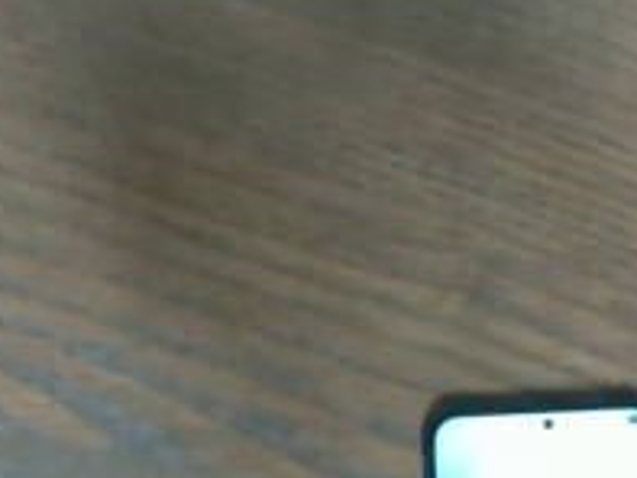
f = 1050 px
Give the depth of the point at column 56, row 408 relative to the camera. Roughly 29.8 cm
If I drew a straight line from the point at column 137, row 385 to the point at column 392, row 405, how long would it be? Roughly 7.5 cm
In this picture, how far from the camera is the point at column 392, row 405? Roughly 31.4 cm
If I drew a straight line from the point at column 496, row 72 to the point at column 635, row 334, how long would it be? Roughly 9.6 cm
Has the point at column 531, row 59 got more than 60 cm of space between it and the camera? Nope
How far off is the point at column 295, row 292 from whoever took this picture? Roughly 31.6 cm
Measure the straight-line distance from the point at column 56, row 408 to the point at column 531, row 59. Roughly 18.4 cm
